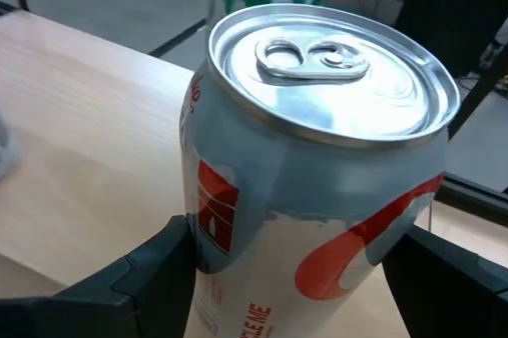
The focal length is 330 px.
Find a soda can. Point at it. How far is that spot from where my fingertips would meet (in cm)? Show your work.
Where the fingertips would meet: at (299, 233), depth ≈ 10.9 cm
Soda can: at (322, 104), depth ≈ 6.2 cm
Forward = object depth - fingertip depth = 6.2 - 10.9 = -4.7 cm
Right of the fingertips ≈ 0.0 cm
Down from the fingertips ≈ -3.3 cm
Total distance = √(forward² + right² + down²) = √((-4.7)² + 0.0² + (-3.3)²) = 5.7 cm
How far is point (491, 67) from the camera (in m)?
0.204
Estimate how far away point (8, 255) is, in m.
0.159
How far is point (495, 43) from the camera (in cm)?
243.9
